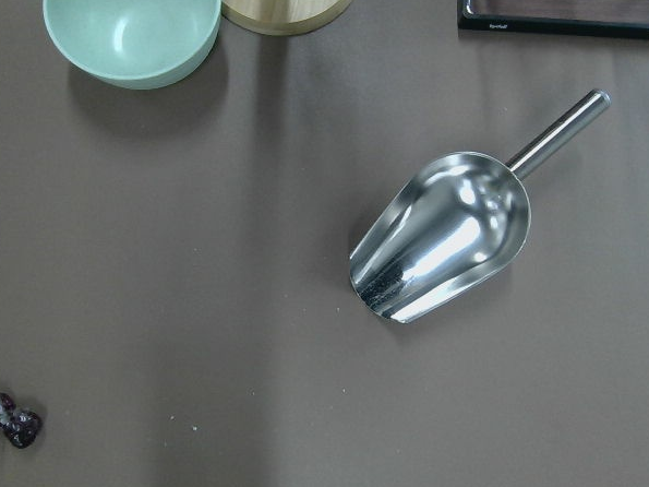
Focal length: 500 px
Measured in 3D, the distance from the surface at 445,260 to the surface at 181,385 is 23 centimetres.
The camera sees the surface at 73,169 at a depth of 42 centimetres.
The distance from the camera to the surface at 445,260 is 39 centimetres.
The surface at 131,145 is at a depth of 43 centimetres.
Looking through the camera, the surface at 566,368 is about 40 centimetres away.
The z-distance from the camera to the surface at 60,408 is 39 centimetres.
